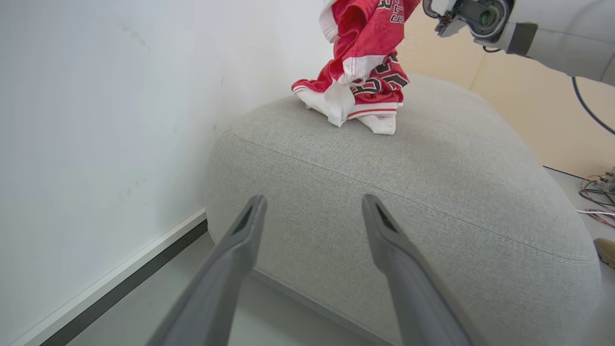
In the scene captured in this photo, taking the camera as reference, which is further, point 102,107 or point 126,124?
point 126,124

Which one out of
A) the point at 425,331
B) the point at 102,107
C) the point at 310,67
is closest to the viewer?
the point at 425,331

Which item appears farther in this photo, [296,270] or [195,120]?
[195,120]

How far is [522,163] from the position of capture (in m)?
0.329

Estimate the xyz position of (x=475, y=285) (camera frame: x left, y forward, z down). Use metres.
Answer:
(-0.182, 0.247, 0.110)

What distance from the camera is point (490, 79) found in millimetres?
1118

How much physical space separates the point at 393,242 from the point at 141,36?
16.68 inches

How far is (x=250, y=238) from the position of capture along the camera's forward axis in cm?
8.3

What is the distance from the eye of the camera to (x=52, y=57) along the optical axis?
0.800 ft

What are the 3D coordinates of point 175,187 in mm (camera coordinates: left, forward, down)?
(267, 473, 8)

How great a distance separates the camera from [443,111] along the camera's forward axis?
45.5cm

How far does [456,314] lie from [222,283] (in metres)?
0.061

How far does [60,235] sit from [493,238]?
1.798ft

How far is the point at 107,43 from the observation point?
11.33 inches

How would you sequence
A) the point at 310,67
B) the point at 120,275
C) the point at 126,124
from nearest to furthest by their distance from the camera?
the point at 126,124 < the point at 120,275 < the point at 310,67

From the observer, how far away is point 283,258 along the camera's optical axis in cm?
35.6

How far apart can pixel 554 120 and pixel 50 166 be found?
176.0cm

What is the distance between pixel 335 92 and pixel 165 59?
10.77 inches

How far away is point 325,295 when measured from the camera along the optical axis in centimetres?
35.4

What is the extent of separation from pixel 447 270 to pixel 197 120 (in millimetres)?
481

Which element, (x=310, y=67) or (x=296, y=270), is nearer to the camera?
(x=296, y=270)

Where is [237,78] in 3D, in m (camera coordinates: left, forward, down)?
(0.156, 0.522, -0.235)

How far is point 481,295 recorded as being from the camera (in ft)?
0.814
